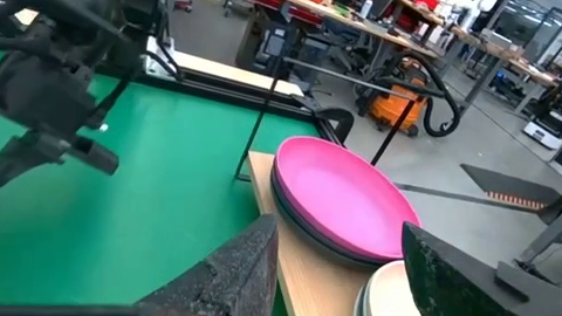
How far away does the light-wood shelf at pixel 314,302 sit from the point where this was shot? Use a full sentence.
Judging by eye, the light-wood shelf at pixel 314,302 is 0.34 m from the camera.
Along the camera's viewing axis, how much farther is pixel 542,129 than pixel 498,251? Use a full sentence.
From the viewpoint, pixel 542,129 is farther than pixel 498,251 by approximately 2.42 m.
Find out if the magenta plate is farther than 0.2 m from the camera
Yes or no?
yes
